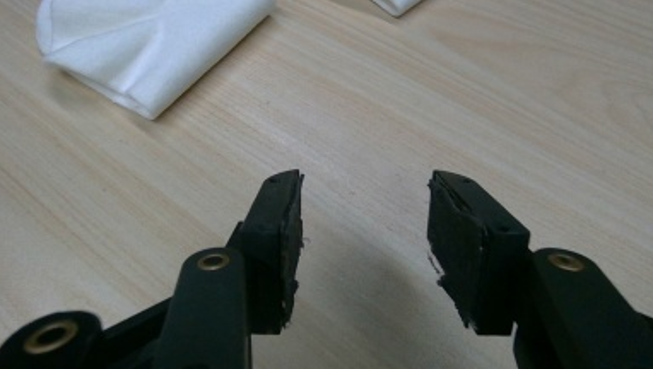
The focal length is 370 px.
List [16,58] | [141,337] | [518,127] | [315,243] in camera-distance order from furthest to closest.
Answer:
[16,58] → [518,127] → [315,243] → [141,337]

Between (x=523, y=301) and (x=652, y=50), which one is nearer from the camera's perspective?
(x=523, y=301)

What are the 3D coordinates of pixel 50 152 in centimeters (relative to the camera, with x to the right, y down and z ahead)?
(-10.9, -1.3, 14.8)

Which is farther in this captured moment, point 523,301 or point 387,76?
point 387,76

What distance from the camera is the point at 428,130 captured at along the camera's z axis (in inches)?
5.92

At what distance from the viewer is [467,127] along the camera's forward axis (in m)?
0.15

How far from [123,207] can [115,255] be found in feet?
0.06

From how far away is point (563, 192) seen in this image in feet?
0.45

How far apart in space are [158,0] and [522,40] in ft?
0.56

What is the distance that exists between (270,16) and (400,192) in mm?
113

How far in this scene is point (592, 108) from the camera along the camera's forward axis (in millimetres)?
155

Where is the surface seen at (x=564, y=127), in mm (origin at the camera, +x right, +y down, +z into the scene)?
(99, -24, 151)

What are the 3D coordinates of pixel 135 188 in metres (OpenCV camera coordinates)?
(-0.071, 0.002, 0.140)

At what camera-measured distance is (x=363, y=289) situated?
121 mm

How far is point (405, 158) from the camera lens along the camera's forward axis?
0.14 meters

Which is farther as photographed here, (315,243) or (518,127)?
(518,127)

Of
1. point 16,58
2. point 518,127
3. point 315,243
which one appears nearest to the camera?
point 315,243

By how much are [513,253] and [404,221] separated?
6.4 centimetres

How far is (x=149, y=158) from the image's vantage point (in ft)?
0.48

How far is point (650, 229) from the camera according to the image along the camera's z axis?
0.13 metres

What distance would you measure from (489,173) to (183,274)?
4.62 inches

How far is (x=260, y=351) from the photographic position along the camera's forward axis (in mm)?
113

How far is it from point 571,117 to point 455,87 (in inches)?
1.94
